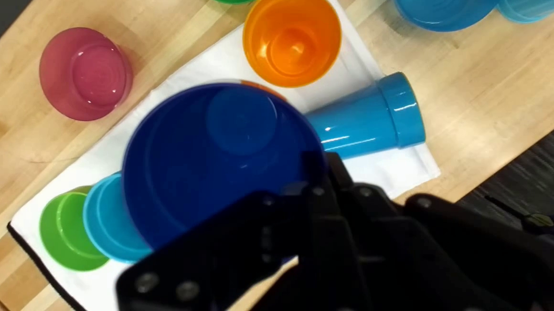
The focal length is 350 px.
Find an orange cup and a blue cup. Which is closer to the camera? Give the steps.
Orange cup: pixel (292, 33), depth ≈ 45.4 cm
Blue cup: pixel (371, 123), depth ≈ 37.6 cm
Depths: 37.6 < 45.4
Closer: blue cup
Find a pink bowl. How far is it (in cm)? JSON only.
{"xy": [84, 66], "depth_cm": 49.7}
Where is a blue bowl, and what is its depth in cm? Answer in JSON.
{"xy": [222, 138], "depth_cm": 22.3}
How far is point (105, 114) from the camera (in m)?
0.475
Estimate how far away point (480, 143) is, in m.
0.452
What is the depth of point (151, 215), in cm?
18.5
